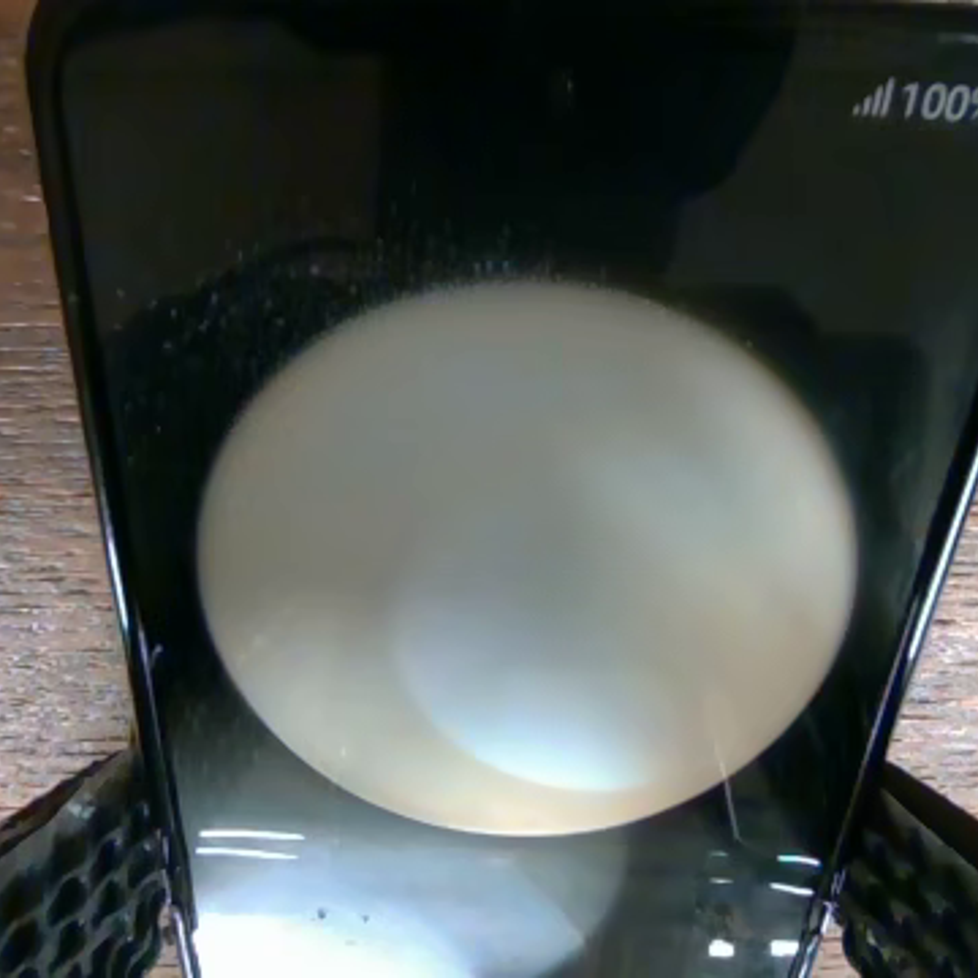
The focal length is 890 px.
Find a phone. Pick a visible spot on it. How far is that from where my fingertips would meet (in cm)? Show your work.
Where the fingertips would meet: at (510, 802), depth ≈ 9.5 cm
Phone: at (786, 167), depth ≈ 6.3 cm
Forward = object depth − fingertip depth = 6.3 − 9.5 = -3.2 cm
Right of the fingertips ≈ 2.0 cm
Down from the fingertips ≈ -5.7 cm
Distance = √(forward² + right² + down²) = √((-3.2)² + 2.0² + (-5.7)²) = 6.8 cm
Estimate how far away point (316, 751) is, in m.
0.083
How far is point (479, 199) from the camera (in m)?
0.064
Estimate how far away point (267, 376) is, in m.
0.069
